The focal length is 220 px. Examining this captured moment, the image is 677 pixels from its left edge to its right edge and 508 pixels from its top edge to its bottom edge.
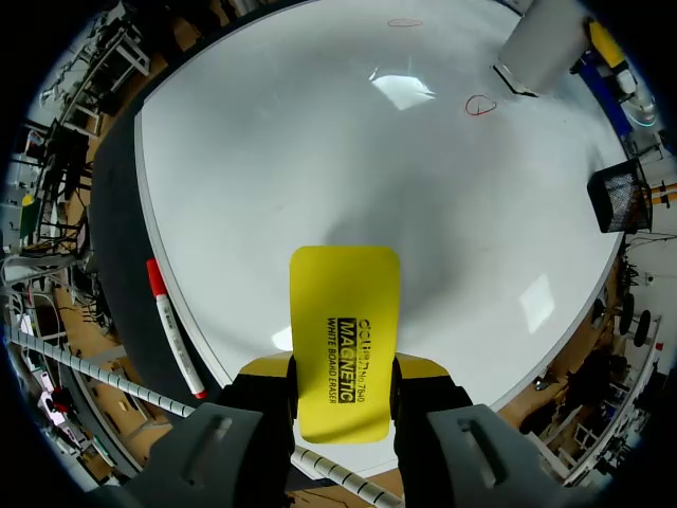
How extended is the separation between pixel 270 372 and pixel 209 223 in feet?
0.458

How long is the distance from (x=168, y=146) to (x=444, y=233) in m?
0.288

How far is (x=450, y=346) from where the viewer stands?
0.152m

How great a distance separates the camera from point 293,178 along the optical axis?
0.158 metres

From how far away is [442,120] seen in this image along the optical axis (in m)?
0.153

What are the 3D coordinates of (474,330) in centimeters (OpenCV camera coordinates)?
(10.5, 5.8, 15.1)

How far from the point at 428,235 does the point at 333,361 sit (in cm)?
11.1

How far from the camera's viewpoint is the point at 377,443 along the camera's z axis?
15.4 centimetres

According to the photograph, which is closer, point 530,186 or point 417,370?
point 417,370

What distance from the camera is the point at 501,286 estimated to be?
0.151 meters

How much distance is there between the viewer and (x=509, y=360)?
0.491 feet

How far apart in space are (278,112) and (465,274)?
206mm

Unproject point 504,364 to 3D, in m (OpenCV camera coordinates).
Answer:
(0.148, 0.098, 0.150)

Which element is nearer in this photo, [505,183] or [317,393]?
[317,393]

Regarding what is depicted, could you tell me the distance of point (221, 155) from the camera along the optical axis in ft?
0.529

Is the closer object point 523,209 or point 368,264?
point 368,264

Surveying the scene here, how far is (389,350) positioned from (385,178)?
0.120 meters

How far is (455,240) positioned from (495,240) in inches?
1.56

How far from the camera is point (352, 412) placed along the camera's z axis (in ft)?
0.279

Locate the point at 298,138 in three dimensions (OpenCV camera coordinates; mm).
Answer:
(-37, -97, 158)

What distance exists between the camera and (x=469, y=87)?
0.498ft
